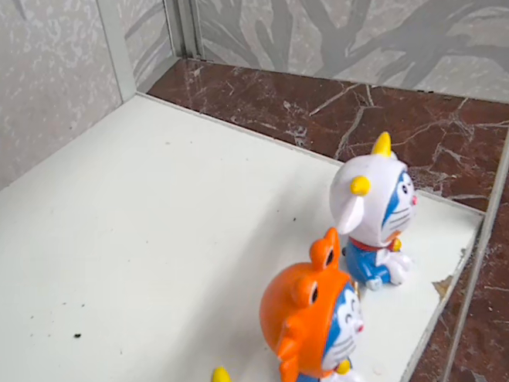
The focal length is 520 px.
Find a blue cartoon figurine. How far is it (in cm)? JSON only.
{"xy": [371, 193], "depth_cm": 16.6}
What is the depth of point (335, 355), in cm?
13.6
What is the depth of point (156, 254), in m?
0.21
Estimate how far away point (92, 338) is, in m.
0.18
